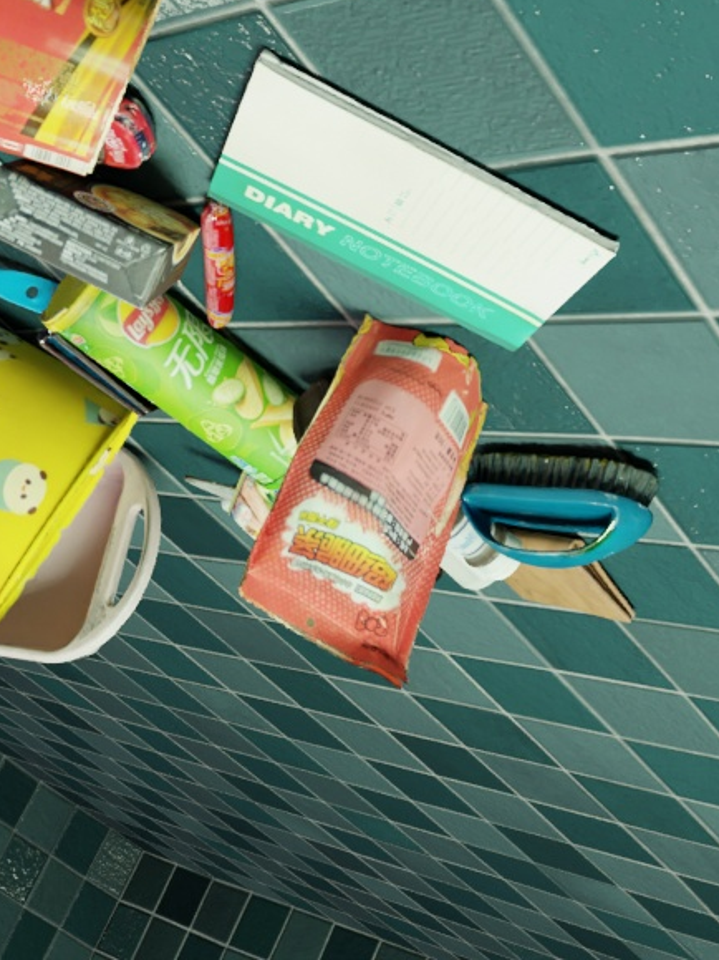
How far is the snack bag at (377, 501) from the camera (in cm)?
92.6
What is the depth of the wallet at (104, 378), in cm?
112.5
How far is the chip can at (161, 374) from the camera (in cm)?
107.5
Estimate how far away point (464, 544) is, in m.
1.04
